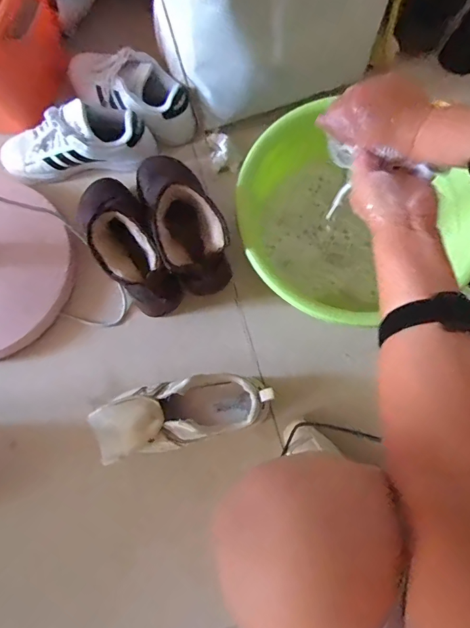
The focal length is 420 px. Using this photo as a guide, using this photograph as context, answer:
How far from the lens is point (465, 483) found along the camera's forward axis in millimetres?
243

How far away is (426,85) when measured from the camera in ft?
2.72

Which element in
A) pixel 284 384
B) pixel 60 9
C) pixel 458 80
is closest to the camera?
pixel 284 384

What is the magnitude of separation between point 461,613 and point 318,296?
50.7cm

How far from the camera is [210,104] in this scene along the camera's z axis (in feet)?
2.43

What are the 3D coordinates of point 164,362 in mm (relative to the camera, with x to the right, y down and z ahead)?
(-124, 86, 737)

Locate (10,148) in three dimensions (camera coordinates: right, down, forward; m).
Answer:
(-0.405, -0.298, 0.749)

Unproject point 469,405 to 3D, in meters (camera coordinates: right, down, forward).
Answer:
(0.166, 0.065, 0.294)

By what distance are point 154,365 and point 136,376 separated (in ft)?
0.12

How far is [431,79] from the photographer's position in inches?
32.63

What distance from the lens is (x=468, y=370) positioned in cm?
31.0

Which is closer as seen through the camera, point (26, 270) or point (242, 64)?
point (242, 64)

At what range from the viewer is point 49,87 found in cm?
85.0

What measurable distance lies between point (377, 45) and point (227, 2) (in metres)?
0.38

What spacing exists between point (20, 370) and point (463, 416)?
2.200 feet

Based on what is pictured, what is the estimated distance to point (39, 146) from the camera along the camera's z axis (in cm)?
73.4

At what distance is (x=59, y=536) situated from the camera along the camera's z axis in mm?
879

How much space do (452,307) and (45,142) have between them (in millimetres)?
700

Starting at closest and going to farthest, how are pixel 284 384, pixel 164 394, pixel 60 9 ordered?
pixel 164 394, pixel 284 384, pixel 60 9

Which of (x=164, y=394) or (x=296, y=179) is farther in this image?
(x=296, y=179)

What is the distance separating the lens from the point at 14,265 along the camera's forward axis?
720 millimetres

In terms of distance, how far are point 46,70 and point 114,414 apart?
27.15 inches
